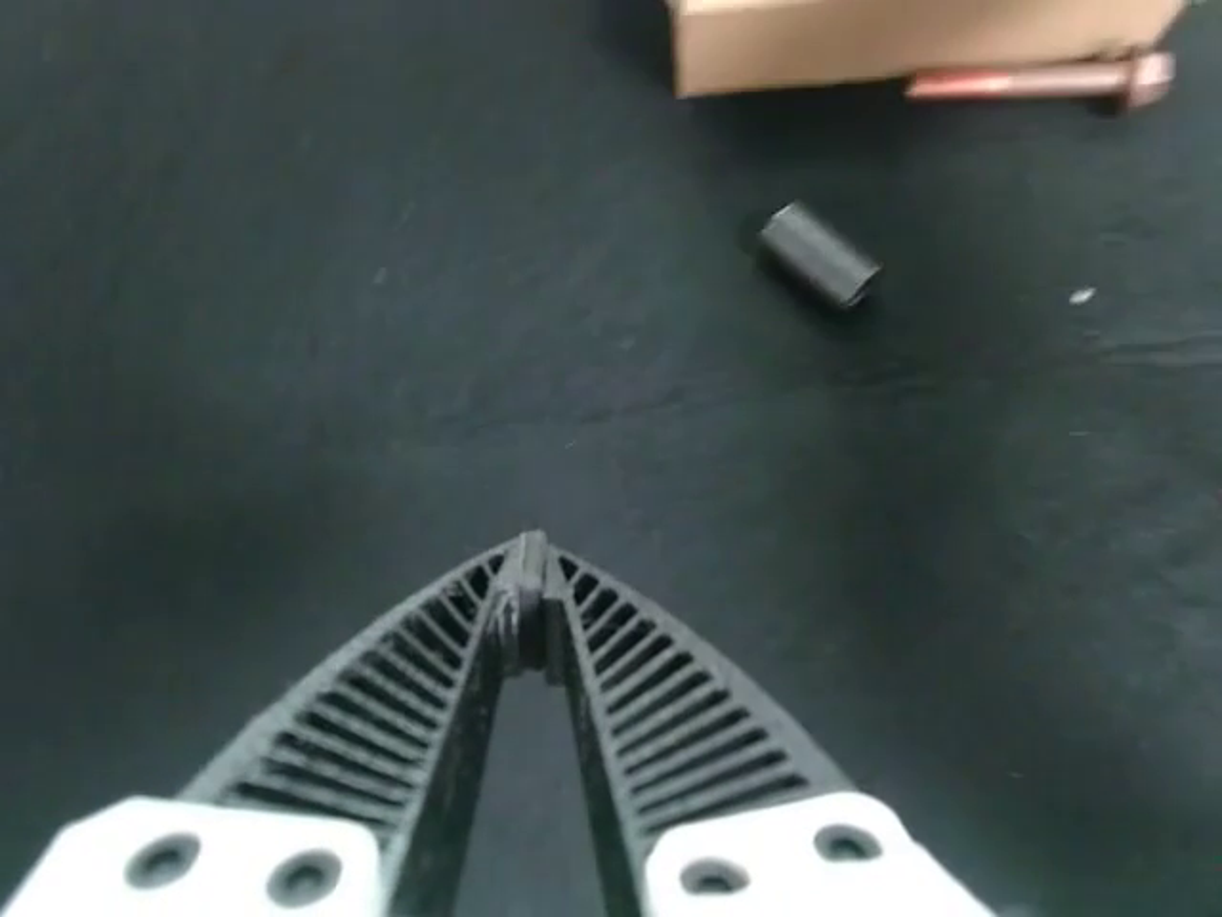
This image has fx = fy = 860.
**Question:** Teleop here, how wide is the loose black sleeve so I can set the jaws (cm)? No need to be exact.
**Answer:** ~2 cm.

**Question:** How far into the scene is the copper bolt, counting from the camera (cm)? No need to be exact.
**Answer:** ~27 cm.

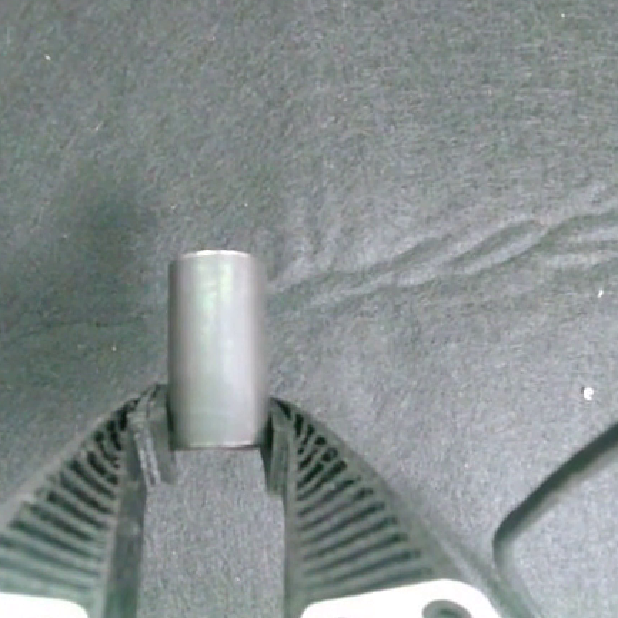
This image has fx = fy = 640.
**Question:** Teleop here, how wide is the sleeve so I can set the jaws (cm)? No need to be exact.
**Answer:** ~2 cm.

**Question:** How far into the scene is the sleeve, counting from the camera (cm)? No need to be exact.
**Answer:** ~13 cm.

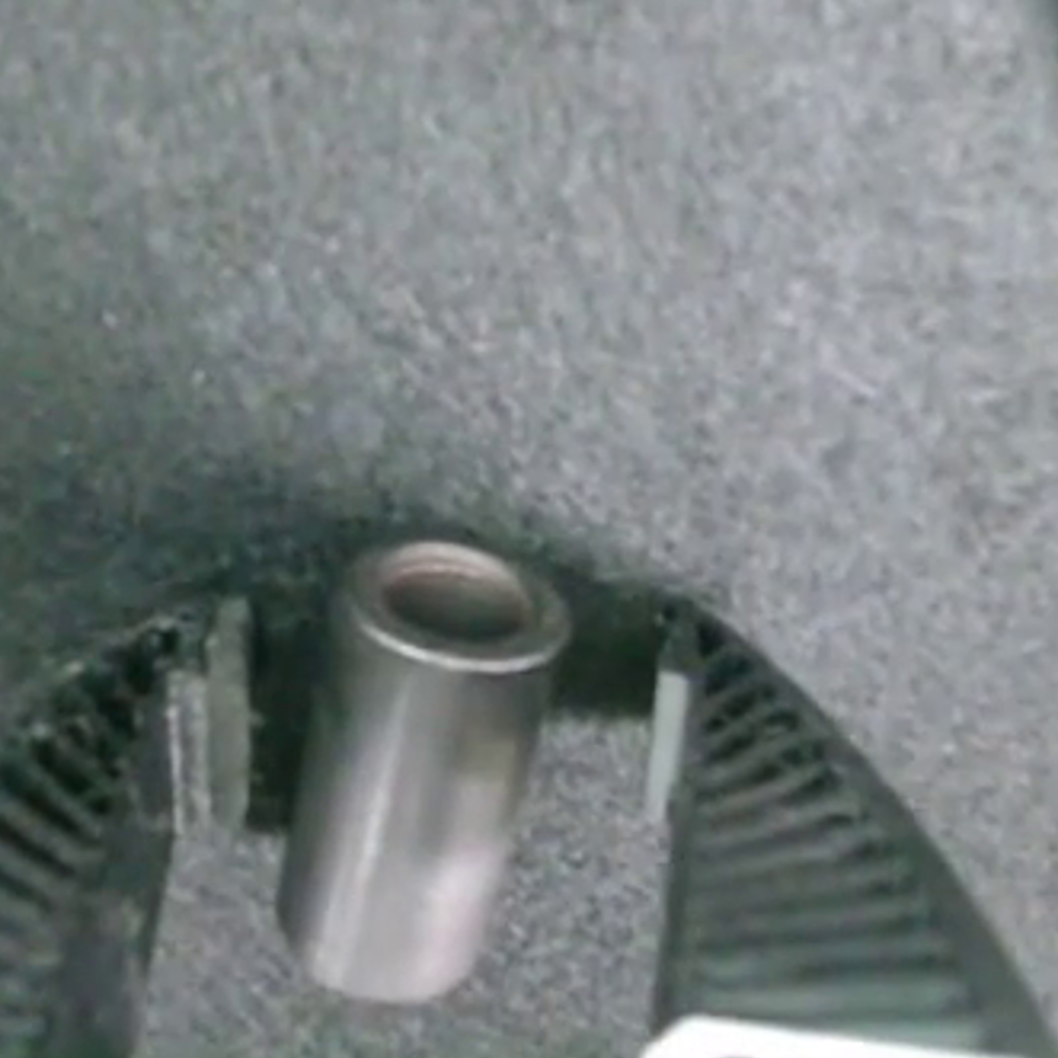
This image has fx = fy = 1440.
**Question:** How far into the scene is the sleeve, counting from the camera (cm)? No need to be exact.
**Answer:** ~12 cm.

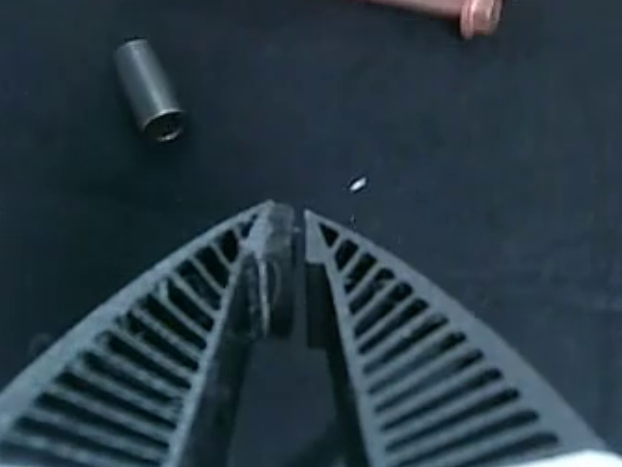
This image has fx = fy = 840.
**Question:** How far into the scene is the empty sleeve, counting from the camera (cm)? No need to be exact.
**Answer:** ~28 cm.

